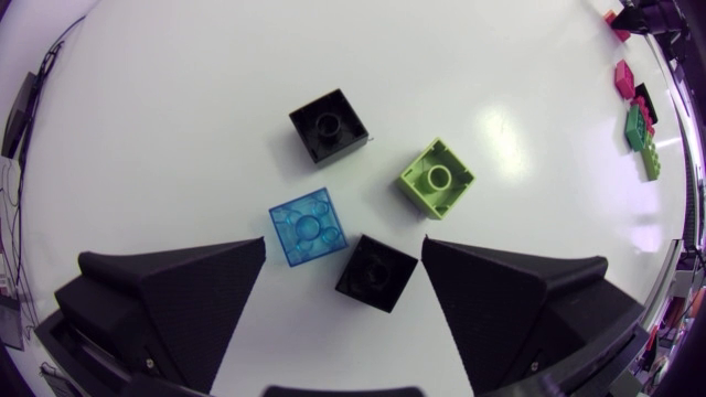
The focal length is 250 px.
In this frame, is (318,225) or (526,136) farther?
(526,136)

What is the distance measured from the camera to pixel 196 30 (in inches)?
6.66

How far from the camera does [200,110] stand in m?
0.156

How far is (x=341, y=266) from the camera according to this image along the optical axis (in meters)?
0.138

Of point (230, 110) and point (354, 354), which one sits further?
point (230, 110)

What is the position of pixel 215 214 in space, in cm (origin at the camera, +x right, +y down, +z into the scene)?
(-8.0, 2.2, 14.4)

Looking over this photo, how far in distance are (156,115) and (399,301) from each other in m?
0.224

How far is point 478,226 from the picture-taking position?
5.45 inches

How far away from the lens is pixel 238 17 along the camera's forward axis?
169 millimetres

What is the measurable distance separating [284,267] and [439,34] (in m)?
0.198

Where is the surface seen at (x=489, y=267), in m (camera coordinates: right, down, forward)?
(0.044, 0.026, 0.061)

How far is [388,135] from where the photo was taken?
0.149 metres

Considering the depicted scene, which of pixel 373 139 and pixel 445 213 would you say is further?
pixel 373 139

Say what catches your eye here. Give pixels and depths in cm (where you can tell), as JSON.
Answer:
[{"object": "lime brick", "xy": [438, 175], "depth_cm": 12.9}, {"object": "small black brick", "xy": [376, 274], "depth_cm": 11.8}, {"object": "clear blue brick", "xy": [307, 227]}]

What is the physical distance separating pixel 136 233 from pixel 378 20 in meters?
0.250

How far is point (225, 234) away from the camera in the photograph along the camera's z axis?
0.142 metres

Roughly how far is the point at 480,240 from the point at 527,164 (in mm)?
67

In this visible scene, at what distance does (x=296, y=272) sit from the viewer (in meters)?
0.138
